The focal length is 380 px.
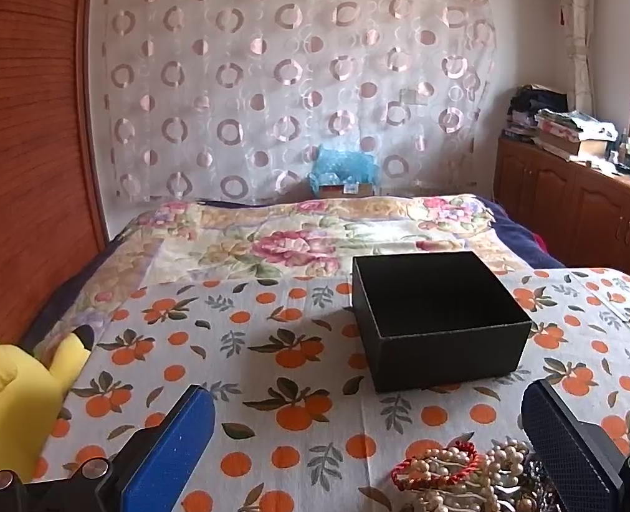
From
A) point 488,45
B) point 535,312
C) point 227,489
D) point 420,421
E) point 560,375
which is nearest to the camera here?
point 227,489

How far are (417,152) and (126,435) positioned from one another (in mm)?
2143

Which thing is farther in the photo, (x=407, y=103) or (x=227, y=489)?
(x=407, y=103)

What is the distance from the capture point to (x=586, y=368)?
279mm

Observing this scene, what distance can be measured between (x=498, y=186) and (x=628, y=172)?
92.2cm

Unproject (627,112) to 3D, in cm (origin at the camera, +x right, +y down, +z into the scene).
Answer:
(160.3, -80.9, 142.2)

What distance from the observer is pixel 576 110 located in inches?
66.12

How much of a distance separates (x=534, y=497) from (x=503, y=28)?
2453 mm

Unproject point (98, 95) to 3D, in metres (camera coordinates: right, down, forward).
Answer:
(-1.276, -0.924, 1.819)

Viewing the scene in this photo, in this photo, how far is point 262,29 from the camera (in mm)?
1787

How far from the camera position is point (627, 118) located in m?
1.427

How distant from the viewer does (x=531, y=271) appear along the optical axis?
436mm

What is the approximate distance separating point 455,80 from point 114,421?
2.247 meters

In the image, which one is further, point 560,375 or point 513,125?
point 513,125

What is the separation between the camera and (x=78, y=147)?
3.452 feet

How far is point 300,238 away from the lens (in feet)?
4.211

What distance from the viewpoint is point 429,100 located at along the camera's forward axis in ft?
6.552
